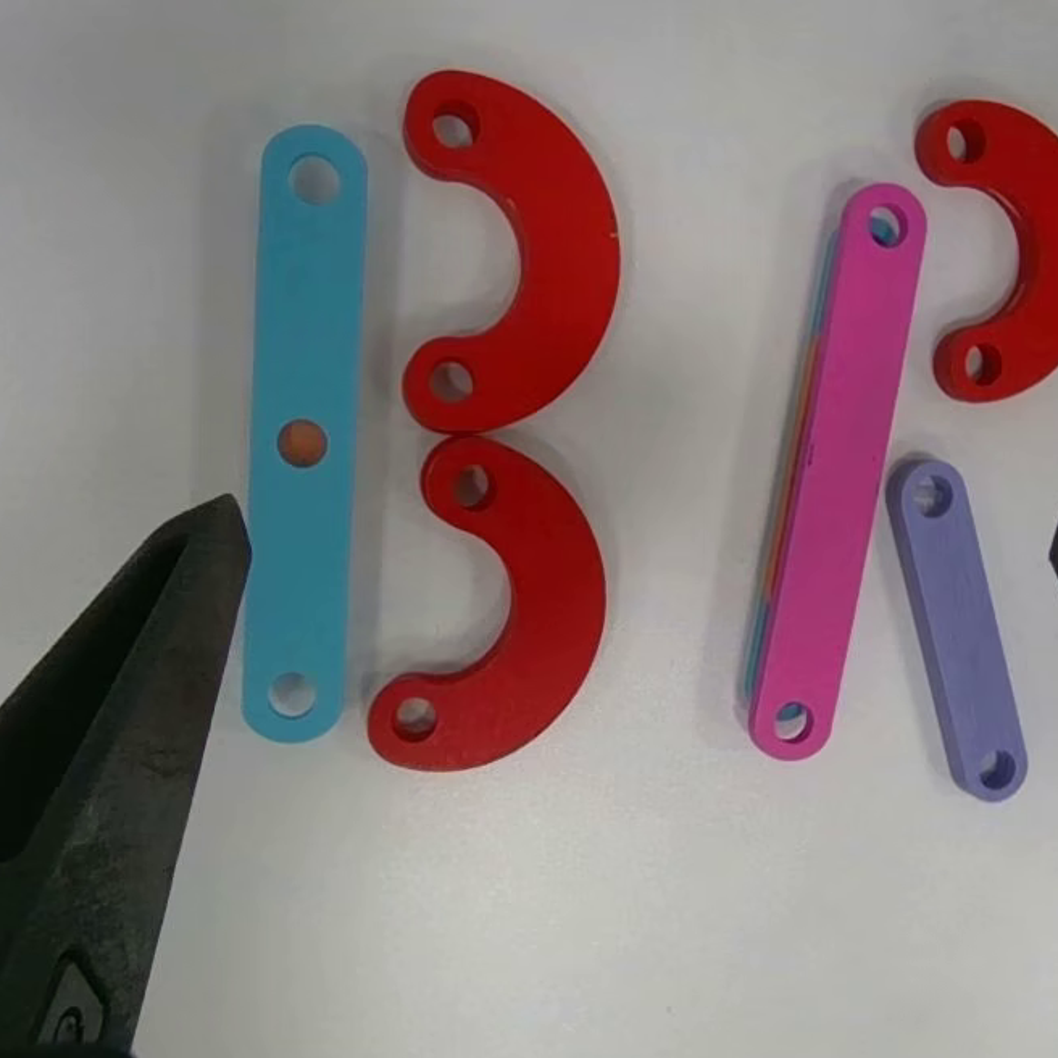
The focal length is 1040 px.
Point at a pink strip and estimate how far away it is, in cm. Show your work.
Pixel: (865, 324)
Edge pixels: (787, 758), (889, 185)
Size in the image = √((889 - 787)² + (758 - 185)²) = 582 px
Real size ≈ 13.1 cm
Depth = focal length · real size / size in the image = 1040 · 13.1 / 582 = 23.4 cm
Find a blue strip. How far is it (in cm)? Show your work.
Pixel: (312, 236)
Edge pixels: (291, 741), (315, 126)
Size in the image = √((315 - 291)² + (741 - 126)²) = 615 px
Real size ≈ 12.0 cm
Depth = focal length · real size / size in the image = 1040 · 12.0 / 615 = 20.3 cm
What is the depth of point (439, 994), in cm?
23.5
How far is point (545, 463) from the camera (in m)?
0.23
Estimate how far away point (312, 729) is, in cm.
21.1
